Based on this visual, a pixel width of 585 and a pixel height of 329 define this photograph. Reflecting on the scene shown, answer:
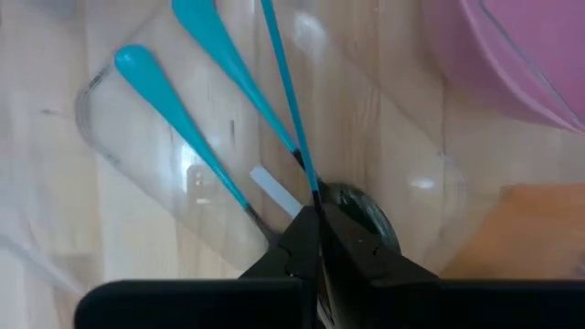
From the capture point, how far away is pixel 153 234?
0.174 m

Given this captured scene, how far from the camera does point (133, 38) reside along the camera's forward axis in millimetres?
164

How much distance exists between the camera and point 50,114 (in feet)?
0.535

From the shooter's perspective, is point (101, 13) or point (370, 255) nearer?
point (370, 255)

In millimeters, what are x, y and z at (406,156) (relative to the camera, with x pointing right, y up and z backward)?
(71, 7, -188)

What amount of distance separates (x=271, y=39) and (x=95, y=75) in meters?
0.101

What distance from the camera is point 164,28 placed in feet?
0.544

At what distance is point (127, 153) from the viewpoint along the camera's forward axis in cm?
16.9

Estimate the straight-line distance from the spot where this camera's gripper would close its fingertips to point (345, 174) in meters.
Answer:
0.079

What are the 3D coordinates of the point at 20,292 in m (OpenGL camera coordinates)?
(-0.157, -0.072, -0.168)

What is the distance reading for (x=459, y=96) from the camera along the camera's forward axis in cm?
19.0

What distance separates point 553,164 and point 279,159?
188 millimetres

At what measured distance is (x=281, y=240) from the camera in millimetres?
76

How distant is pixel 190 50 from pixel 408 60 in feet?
0.432

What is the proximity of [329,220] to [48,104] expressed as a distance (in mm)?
172

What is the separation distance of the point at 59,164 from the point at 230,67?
11.1 centimetres

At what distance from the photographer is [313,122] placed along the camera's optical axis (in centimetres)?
17.9

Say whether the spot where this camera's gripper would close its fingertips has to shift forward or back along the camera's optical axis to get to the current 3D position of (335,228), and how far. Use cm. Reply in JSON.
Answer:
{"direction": "back", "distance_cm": 2.5}

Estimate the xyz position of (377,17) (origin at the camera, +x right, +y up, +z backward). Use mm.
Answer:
(50, 91, -180)

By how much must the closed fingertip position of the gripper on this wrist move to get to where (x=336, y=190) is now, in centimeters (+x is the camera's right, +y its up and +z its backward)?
(1.5, 0.5, -6.8)

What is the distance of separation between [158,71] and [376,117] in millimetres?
129

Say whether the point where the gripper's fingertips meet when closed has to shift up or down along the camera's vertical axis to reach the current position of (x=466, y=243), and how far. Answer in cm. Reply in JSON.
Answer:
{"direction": "down", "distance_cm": 3.2}

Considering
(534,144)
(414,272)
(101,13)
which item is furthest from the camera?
(534,144)

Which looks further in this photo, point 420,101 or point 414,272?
point 420,101

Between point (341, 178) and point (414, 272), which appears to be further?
point (341, 178)

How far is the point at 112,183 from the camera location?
0.169 m

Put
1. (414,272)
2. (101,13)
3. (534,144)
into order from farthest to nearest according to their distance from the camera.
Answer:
(534,144)
(101,13)
(414,272)
